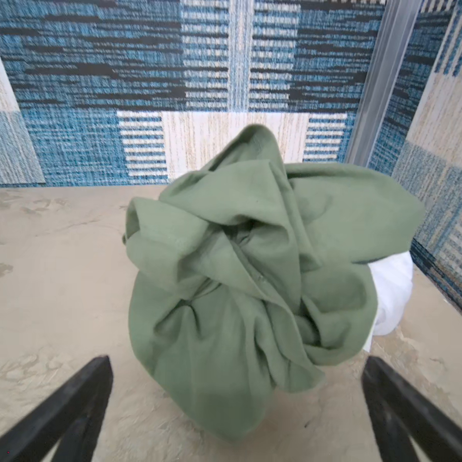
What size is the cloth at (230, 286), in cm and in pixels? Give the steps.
Real span ≈ 21.3 cm
Endpoints: (137, 358), (378, 173)
Span in the image = √((378 − 137)² + (358 − 173)²) = 304 px
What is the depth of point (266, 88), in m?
0.429
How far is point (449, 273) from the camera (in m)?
0.337
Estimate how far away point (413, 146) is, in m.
0.382
